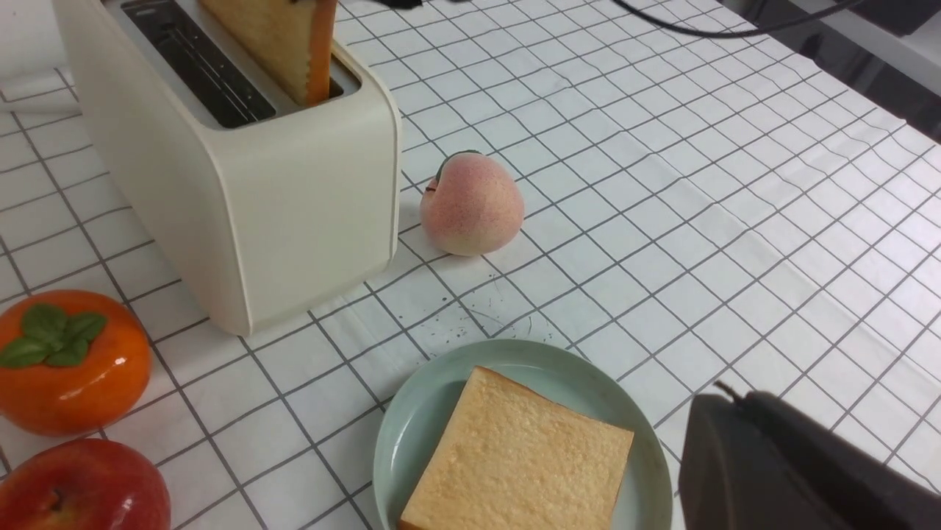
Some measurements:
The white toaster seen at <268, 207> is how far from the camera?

Close to 35.5 cm.

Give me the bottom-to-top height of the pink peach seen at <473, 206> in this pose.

It stands 8.0 cm high.

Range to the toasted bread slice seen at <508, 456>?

39.1 cm from the camera.

